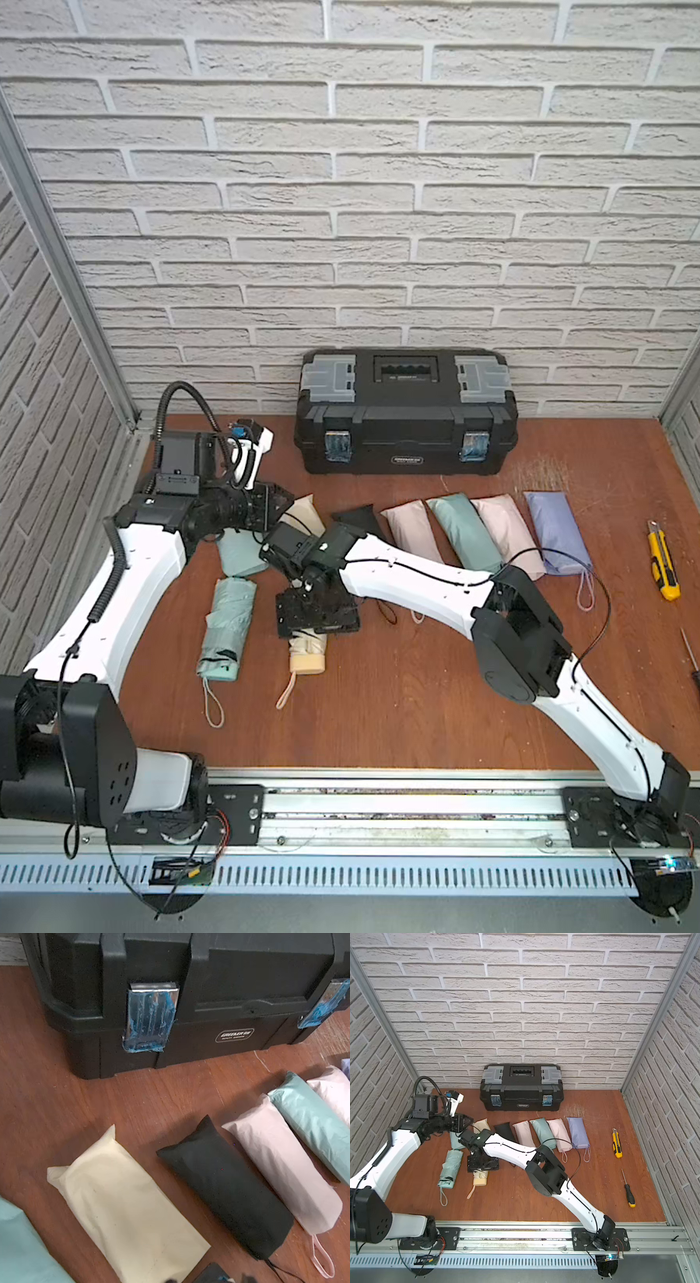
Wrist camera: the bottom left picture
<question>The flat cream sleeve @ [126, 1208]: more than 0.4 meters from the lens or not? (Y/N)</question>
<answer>N</answer>
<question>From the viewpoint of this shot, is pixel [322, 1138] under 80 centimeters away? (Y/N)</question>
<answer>Y</answer>
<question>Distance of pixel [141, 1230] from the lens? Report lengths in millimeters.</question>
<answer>I'd say 267 millimeters.</answer>
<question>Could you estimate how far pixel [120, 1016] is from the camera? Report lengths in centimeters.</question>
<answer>Somewhere near 25.3 centimeters.</answer>
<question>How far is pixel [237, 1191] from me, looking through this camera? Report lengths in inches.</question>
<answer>Pixel [237, 1191] sits about 11.4 inches away.</answer>
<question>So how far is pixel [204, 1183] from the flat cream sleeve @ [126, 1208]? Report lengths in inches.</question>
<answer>3.4 inches or so.</answer>
